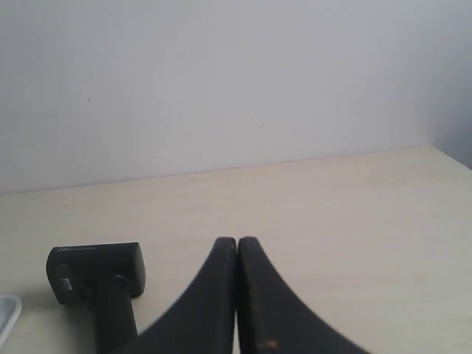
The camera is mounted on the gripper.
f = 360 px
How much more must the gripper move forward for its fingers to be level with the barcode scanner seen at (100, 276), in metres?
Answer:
0.224 m
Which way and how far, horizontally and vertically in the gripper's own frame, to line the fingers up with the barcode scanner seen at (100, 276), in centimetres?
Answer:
Left: 14.0 cm; down: 17.7 cm
